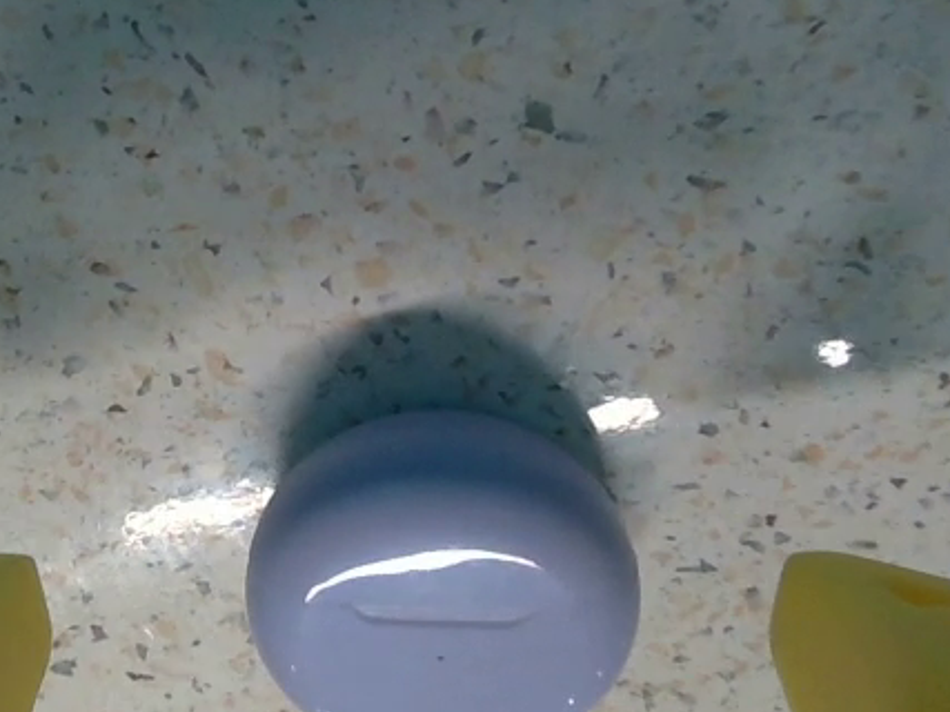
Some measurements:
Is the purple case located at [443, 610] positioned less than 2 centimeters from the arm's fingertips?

Yes.

